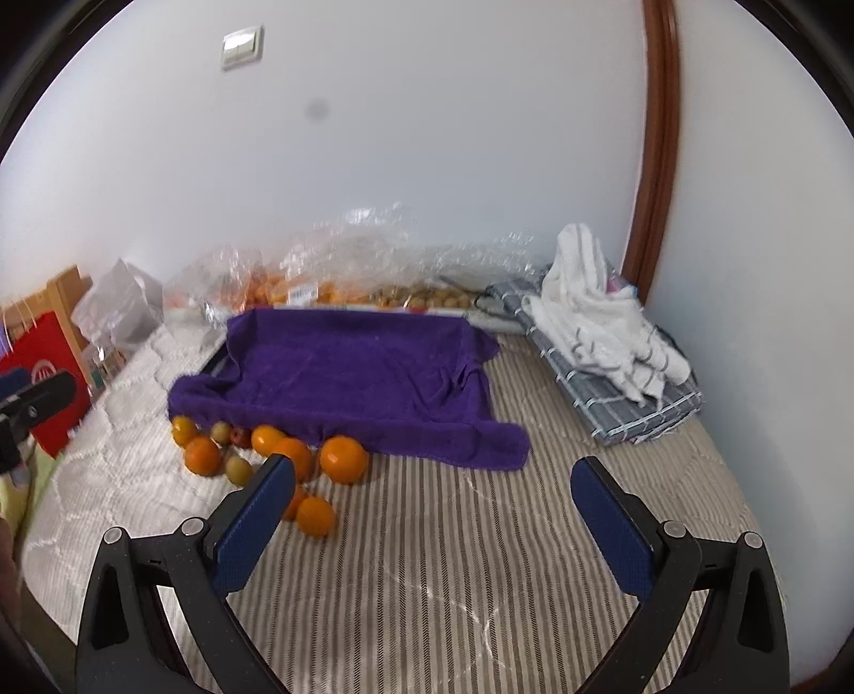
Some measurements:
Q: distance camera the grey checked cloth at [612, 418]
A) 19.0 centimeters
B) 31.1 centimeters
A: B
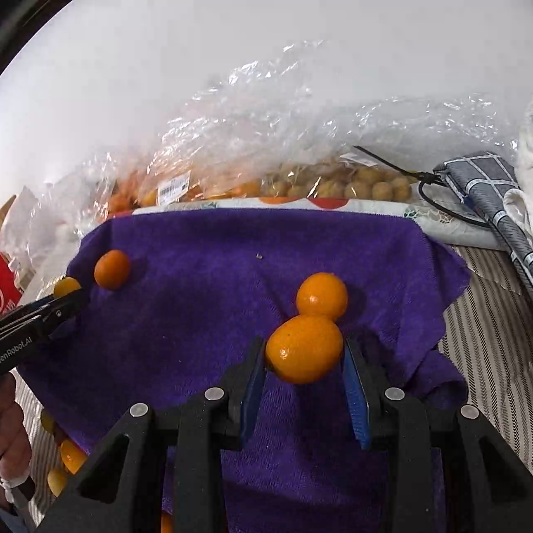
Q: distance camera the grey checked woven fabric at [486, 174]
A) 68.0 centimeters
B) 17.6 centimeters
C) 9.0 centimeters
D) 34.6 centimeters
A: B
